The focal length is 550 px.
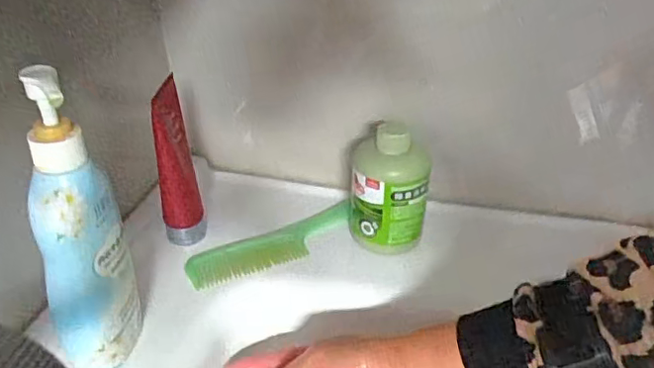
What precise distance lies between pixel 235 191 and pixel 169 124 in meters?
0.161

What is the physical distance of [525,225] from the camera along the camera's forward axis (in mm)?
563

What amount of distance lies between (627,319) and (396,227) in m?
0.222

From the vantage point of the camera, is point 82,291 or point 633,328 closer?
point 633,328

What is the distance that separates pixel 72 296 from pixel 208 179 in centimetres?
29.5

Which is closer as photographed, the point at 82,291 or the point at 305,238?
the point at 82,291

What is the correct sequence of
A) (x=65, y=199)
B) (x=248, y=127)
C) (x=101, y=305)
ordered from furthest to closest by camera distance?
(x=248, y=127), (x=101, y=305), (x=65, y=199)

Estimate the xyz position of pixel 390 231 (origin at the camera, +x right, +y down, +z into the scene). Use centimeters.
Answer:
(5.6, 4.3, 49.7)

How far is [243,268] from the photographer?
0.499 meters

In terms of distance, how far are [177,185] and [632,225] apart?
43.6cm

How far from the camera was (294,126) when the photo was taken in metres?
0.609

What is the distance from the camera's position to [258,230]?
1.933 ft

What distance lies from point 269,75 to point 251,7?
83 millimetres

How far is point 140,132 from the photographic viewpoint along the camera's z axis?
53.5 cm

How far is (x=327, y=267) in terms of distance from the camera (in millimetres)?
518

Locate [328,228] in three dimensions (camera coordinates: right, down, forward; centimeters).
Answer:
(0.2, 4.4, 55.5)

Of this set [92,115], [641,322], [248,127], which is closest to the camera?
[641,322]

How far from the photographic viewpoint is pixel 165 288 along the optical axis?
528 millimetres

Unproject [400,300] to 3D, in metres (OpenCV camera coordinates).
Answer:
(0.064, 0.103, 0.486)

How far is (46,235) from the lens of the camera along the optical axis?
13.19 inches

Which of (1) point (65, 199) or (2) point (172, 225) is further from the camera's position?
(2) point (172, 225)

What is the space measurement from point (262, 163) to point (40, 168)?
0.317 meters

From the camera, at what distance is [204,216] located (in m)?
0.524
